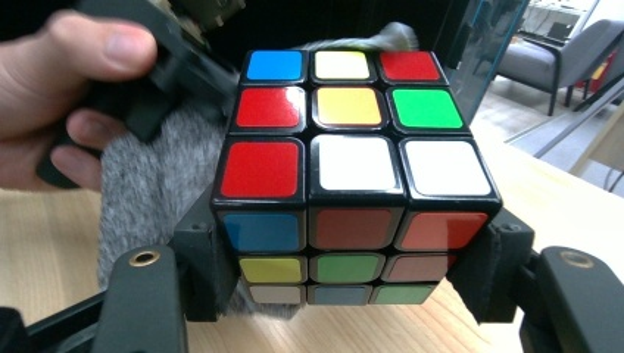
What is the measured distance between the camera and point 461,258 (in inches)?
3.39

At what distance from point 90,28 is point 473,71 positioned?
188.1 centimetres

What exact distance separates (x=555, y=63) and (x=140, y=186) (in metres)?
3.19

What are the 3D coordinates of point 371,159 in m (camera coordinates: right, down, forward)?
(0.014, -0.004, 0.074)

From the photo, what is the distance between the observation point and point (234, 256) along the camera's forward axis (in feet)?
0.27

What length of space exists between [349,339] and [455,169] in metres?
0.16

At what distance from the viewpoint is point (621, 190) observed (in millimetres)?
1239

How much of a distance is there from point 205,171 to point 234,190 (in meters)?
0.07

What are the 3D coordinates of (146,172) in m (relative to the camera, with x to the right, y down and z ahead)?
(-0.071, -0.001, 0.138)

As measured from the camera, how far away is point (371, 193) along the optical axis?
0.07 meters

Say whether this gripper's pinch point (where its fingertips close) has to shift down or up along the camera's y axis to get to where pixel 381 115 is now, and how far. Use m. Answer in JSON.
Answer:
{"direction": "up", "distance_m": 0.022}

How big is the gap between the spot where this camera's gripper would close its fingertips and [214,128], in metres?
0.06

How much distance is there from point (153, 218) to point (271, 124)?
87 millimetres

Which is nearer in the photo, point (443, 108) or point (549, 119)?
point (443, 108)

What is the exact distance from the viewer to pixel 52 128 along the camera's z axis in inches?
6.10

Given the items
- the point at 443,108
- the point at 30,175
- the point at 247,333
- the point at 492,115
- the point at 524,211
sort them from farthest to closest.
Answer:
the point at 492,115 > the point at 524,211 > the point at 247,333 > the point at 30,175 > the point at 443,108

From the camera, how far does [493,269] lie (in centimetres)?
7.3

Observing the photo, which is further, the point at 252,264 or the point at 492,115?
the point at 492,115

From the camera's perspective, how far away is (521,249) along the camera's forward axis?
7.1 centimetres

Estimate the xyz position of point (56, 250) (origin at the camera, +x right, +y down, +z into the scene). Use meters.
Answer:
(-0.177, 0.052, 0.221)

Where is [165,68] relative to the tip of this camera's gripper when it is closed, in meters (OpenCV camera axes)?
(-0.068, -0.050, 0.016)

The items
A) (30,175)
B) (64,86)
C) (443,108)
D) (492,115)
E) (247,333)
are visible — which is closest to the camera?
(443,108)

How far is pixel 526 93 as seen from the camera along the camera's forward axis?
3.11 meters

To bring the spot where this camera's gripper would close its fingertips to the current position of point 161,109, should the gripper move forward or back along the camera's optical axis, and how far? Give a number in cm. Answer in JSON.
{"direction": "forward", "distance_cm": 2.4}

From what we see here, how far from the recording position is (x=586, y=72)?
2618 mm

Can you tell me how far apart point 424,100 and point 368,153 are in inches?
1.00

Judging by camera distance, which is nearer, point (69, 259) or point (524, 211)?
point (69, 259)
